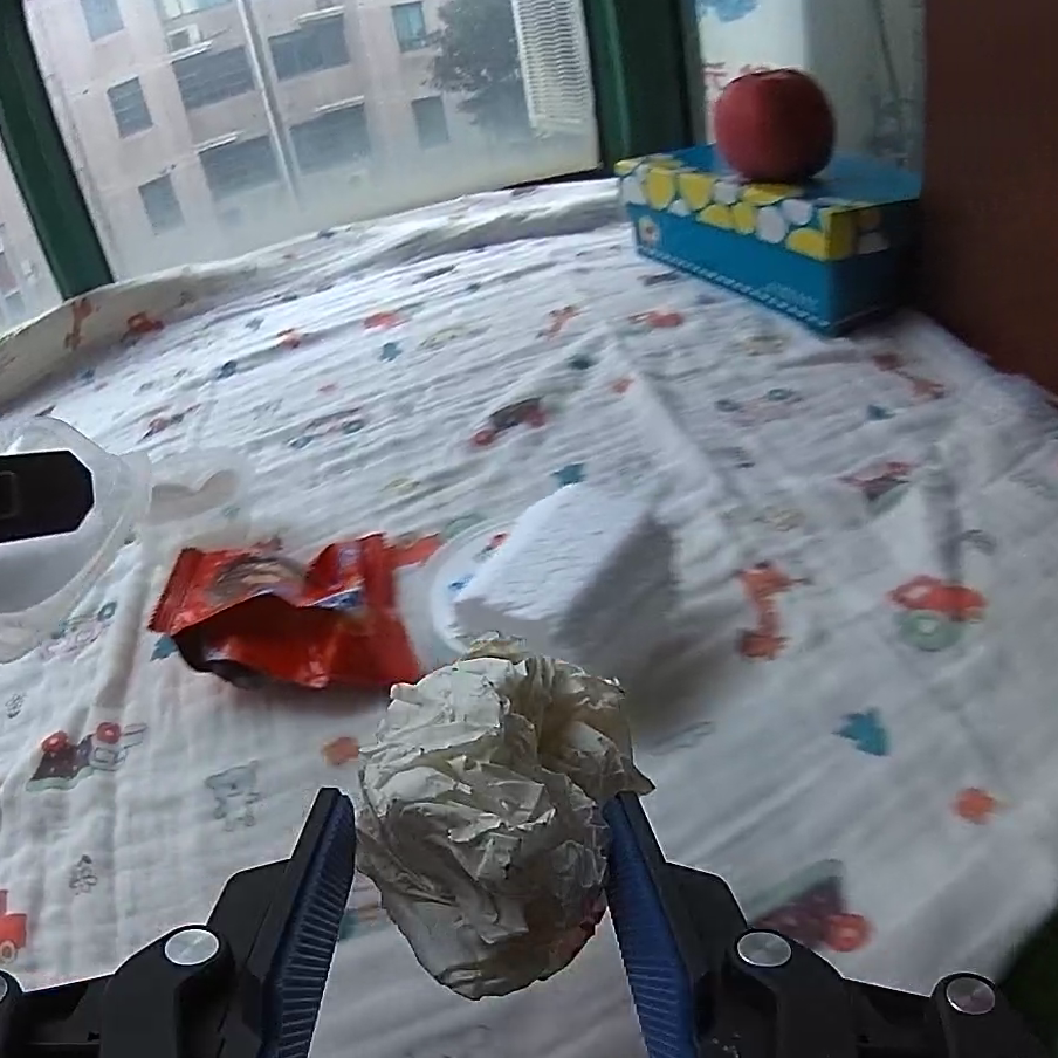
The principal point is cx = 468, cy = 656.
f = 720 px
**x, y, z in inches of the red wrapper relative to the camera (x right, y down, z forward)?**
[-3.3, -0.2, 10.1]

**In the camera's frame, with x right, y down, z forward, what is the (x, y, z) position of the tissue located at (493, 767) in inches?**
[0.1, 0.8, 4.0]

